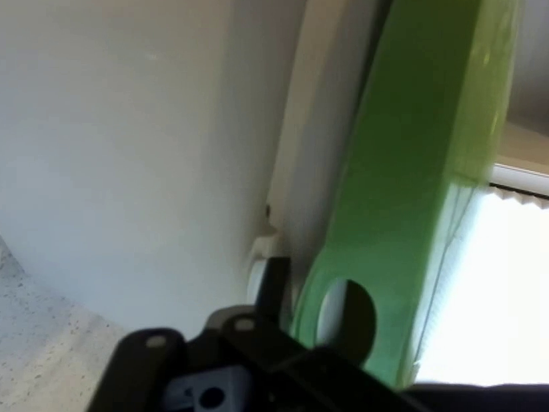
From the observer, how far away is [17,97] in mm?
219

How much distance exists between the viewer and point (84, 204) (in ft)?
0.723

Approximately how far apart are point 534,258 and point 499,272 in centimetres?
11.5

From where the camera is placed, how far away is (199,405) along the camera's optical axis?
11.5 cm

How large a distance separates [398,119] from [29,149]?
6.67 inches

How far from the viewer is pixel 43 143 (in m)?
0.220

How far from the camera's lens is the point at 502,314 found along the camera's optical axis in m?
1.521

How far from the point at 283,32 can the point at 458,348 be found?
1705 millimetres

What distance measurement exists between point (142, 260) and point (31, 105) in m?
0.078

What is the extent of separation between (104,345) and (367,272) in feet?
1.047

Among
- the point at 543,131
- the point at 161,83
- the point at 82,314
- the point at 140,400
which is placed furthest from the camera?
the point at 543,131

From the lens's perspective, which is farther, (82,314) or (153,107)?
(82,314)

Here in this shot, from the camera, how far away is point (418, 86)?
126 mm

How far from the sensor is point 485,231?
4.721 feet

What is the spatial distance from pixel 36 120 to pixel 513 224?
4.700 feet

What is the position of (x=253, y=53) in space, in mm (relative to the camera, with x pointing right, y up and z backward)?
(-6, 48, -158)

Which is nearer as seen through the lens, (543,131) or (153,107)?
(153,107)

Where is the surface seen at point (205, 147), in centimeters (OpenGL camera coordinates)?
(-2.4, 2.0, -17.6)

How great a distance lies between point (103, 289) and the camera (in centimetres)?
25.2

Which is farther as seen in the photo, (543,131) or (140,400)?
(543,131)

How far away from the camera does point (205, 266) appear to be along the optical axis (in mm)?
196

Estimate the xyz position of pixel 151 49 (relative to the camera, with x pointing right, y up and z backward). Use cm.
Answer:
(-4.2, 5.5, -17.9)

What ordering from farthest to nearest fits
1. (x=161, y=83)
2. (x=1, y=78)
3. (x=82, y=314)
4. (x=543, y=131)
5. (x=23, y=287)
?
(x=543, y=131) → (x=82, y=314) → (x=23, y=287) → (x=1, y=78) → (x=161, y=83)
